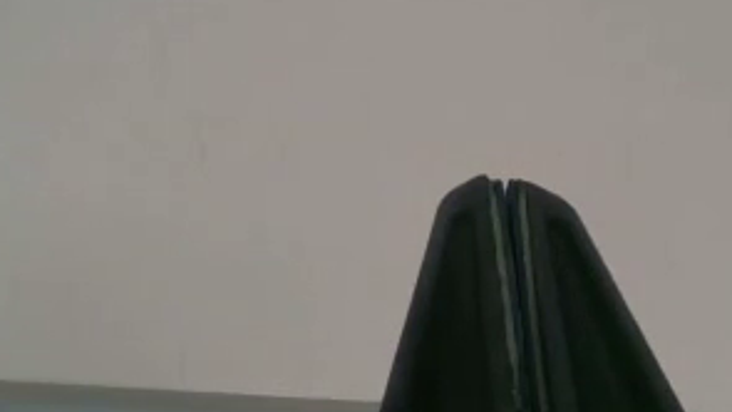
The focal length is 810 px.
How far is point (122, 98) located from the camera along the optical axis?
1.316ft

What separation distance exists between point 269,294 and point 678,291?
0.536ft

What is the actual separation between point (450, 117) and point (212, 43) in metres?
0.13

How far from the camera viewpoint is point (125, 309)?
337 mm

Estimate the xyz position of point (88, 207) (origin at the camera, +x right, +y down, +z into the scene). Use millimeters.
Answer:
(-121, 1, 369)

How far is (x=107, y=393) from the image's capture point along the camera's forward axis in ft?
1.06

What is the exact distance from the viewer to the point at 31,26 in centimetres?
43.4

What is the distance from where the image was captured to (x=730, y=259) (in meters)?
0.32

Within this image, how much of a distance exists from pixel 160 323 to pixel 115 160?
0.09m

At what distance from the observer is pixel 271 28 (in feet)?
1.35

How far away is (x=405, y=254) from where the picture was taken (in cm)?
33.4

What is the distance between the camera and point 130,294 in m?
0.34

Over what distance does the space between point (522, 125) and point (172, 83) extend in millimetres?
168

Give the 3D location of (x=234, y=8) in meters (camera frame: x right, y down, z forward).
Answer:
(-0.066, -0.100, 0.424)

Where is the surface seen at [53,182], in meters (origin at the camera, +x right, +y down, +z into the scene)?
(-0.139, -0.010, 0.378)

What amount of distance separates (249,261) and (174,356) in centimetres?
4.8

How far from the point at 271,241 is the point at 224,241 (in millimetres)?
20

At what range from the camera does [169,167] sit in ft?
1.23
